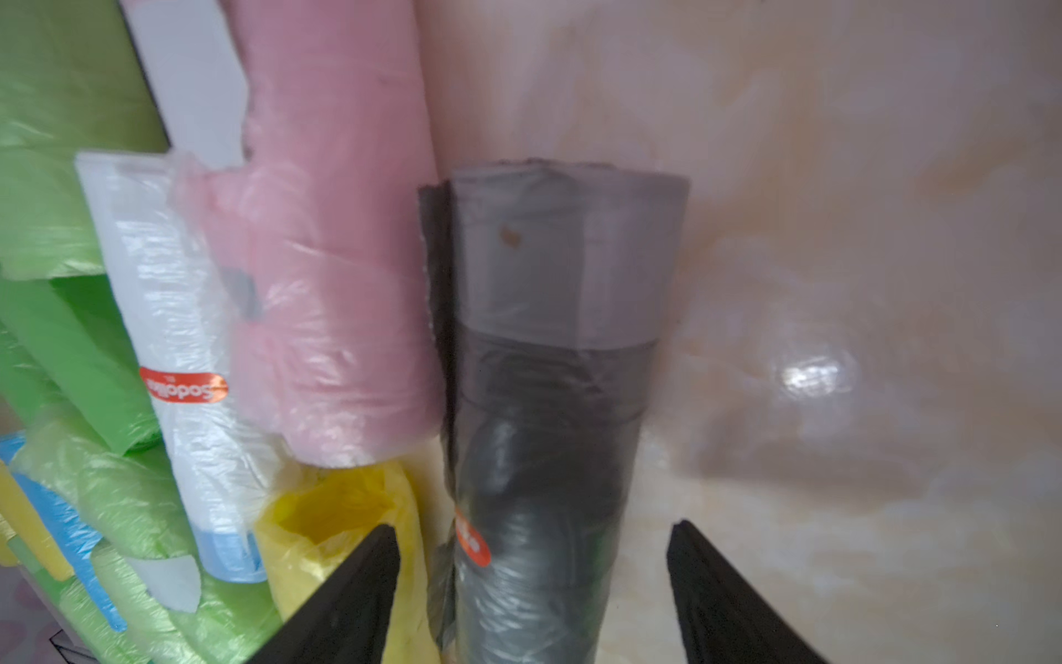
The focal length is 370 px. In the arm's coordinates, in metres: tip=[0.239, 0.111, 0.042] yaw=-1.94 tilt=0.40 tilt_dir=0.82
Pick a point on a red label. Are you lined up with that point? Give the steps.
Red label: at (470, 540)
Where the gripper would land: (528, 545)
Gap right in the image: about -0.013 m
Gap up in the image: about 0.003 m
Image right, in the arm's axes = (cos(yaw), sin(yaw)) = (cos(-1.94), sin(-1.94)) = (-0.361, -0.933)
Image up, in the arm's axes = (-sin(yaw), cos(yaw)) = (0.933, -0.361)
Move = gap right * image right + gap up * image up = -0.013 * (-0.361, -0.933) + 0.003 * (0.933, -0.361) = (0.007, 0.011) m
Target = tip + move = (0.239, 0.111) + (0.007, 0.011) = (0.246, 0.122) m
Distance to move = sqrt(0.007^2 + 0.011^2) = 0.013 m
Lined up (within 0.02 m)? 0.013 < 0.02, so yes
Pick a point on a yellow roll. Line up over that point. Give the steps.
Yellow roll: at (318, 522)
Where the gripper would land: (528, 545)
Gap right in the image: about -0.074 m
Gap up in the image: about -0.017 m (as if seen from straight overhead; perspective puts the point's pixel above the landing spot)
Image right, in the arm's axes = (cos(yaw), sin(yaw)) = (cos(-1.94), sin(-1.94)) = (-0.361, -0.933)
Image up, in the arm's axes = (-sin(yaw), cos(yaw)) = (0.933, -0.361)
Move = gap right * image right + gap up * image up = -0.074 * (-0.361, -0.933) + (-0.017) * (0.933, -0.361) = (0.011, 0.075) m
Target = tip + move = (0.239, 0.111) + (0.011, 0.075) = (0.250, 0.186) m
Distance to move = sqrt(0.011^2 + 0.075^2) = 0.076 m
Lined up before moving (within 0.02 m)? 0.076 >= 0.02, so no
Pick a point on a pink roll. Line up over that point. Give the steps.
Pink roll: at (307, 219)
Where the gripper would land: (528, 545)
Gap right in the image: about -0.036 m
Gap up in the image: about 0.075 m
Image right, in the arm's axes = (cos(yaw), sin(yaw)) = (cos(-1.94), sin(-1.94)) = (-0.361, -0.933)
Image up, in the arm's axes = (-sin(yaw), cos(yaw)) = (0.933, -0.361)
Move = gap right * image right + gap up * image up = -0.036 * (-0.361, -0.933) + 0.075 * (0.933, -0.361) = (0.083, 0.007) m
Target = tip + move = (0.239, 0.111) + (0.083, 0.007) = (0.322, 0.118) m
Distance to move = sqrt(0.083^2 + 0.007^2) = 0.083 m
Lined up before moving (within 0.02 m)? 0.083 >= 0.02, so no
